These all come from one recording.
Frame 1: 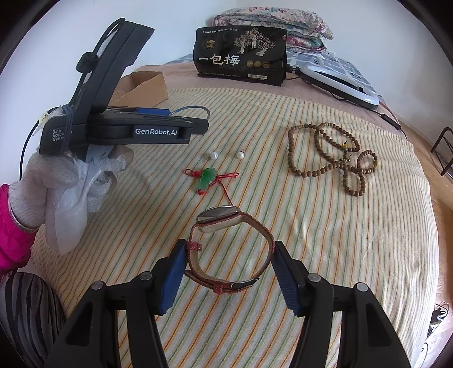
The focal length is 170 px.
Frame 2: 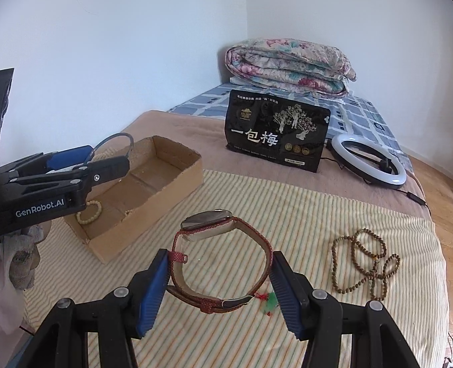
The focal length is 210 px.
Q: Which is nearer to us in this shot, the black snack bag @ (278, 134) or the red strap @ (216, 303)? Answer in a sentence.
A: Looking at the black snack bag @ (278, 134) and the red strap @ (216, 303), what sits nearer the lens is the red strap.
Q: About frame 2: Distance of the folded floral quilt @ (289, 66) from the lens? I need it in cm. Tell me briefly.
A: The folded floral quilt @ (289, 66) sits 96.3 centimetres from the camera.
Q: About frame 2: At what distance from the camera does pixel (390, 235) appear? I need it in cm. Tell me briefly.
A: The image puts pixel (390, 235) at a depth of 29.0 centimetres.
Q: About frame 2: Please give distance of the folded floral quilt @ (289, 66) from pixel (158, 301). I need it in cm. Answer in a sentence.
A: A straight line from the folded floral quilt @ (289, 66) to pixel (158, 301) would be 119.7 centimetres long.
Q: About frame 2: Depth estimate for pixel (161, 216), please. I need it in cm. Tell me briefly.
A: From the lens, pixel (161, 216) is about 33.7 centimetres away.
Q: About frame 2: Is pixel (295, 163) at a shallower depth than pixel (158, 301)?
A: No
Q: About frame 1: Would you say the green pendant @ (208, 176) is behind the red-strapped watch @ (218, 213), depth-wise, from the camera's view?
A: Yes
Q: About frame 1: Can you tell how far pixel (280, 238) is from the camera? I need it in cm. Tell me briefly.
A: The depth of pixel (280, 238) is 14.9 centimetres.
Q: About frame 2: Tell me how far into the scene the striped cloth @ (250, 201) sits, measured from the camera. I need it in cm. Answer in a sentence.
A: Along the camera's viewing axis, the striped cloth @ (250, 201) is 37.2 centimetres out.
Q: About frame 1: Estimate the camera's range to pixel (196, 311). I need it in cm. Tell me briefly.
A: The camera is separated from pixel (196, 311) by 11.8 centimetres.
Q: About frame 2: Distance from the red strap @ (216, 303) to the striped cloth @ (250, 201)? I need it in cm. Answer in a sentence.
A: In the real scene, the striped cloth @ (250, 201) and the red strap @ (216, 303) are separated by 28.6 centimetres, point to point.
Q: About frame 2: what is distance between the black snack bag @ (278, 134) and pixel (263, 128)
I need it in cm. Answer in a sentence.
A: distance from the black snack bag @ (278, 134) to pixel (263, 128) is roughly 3.6 centimetres
